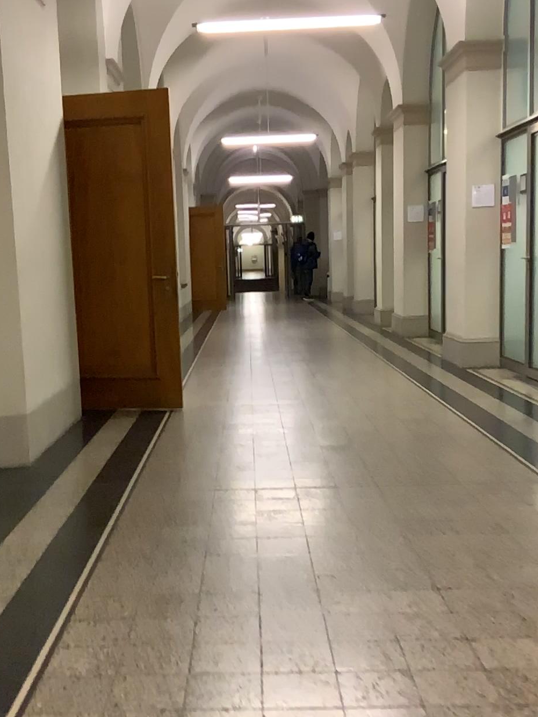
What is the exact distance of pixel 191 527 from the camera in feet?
12.5

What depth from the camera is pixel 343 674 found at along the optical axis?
8.11 feet

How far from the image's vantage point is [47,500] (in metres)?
4.28

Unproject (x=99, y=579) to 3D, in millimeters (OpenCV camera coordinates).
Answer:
(-600, 784, 3242)

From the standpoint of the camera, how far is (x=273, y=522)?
3874 mm

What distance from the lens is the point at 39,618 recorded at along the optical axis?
9.45ft

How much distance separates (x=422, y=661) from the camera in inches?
100.0

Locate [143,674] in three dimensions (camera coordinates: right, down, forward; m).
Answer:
(-0.34, 0.86, 2.49)

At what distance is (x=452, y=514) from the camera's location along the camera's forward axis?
13.0ft

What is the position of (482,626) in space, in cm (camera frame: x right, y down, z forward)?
(64, 80, 277)

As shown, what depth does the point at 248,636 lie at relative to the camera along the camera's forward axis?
274cm

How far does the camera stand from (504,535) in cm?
365
